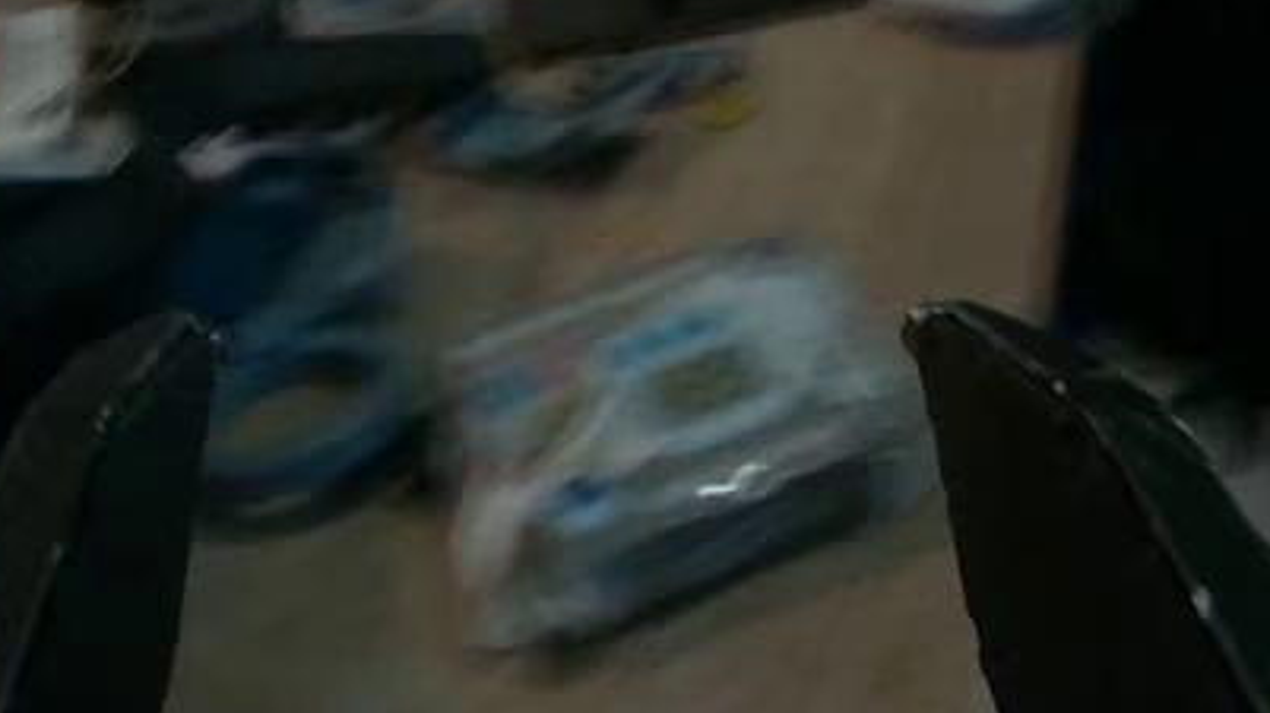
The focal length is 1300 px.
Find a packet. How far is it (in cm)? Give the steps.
Location: (669, 426)
Opposite edges: (599, 290), (719, 580)
Size in the image = √((719 - 599)² + (580 - 290)²) = 314 px
Real size ≈ 7.1 cm
Depth = focal length · real size / size in the image = 1300 · 7.1 / 314 = 29.4 cm
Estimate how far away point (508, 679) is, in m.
0.25
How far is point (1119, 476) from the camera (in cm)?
7.8
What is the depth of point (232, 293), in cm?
36.7
